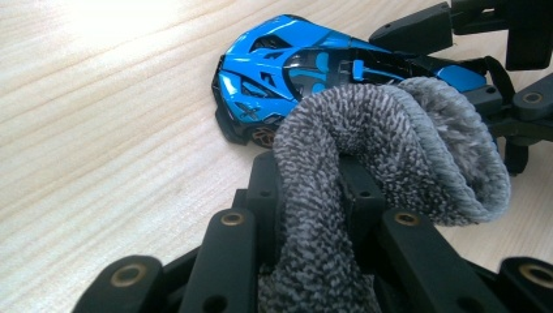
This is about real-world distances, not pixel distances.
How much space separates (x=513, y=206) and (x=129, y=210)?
0.197 metres

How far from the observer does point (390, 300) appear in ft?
0.201

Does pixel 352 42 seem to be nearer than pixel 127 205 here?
No

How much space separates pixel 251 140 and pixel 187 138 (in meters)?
0.030

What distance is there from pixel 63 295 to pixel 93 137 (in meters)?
0.063

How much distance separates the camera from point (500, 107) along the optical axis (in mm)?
100

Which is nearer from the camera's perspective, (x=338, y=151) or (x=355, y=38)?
(x=338, y=151)

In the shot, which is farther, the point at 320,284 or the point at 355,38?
the point at 355,38

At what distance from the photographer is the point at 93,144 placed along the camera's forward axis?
0.401ft

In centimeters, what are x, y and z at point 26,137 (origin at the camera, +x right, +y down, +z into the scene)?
(-10.5, -0.8, 11.8)

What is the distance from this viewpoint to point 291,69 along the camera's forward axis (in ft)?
0.433

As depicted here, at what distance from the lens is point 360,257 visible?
7.4 centimetres

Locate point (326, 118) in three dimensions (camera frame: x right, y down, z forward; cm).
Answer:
(1.5, -1.2, 8.5)

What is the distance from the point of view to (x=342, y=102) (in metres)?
0.084

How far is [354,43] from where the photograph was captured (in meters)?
0.142

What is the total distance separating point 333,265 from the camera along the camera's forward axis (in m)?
0.069

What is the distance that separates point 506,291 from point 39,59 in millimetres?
189

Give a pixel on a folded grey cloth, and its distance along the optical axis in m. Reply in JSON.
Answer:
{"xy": [390, 131], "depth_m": 0.083}
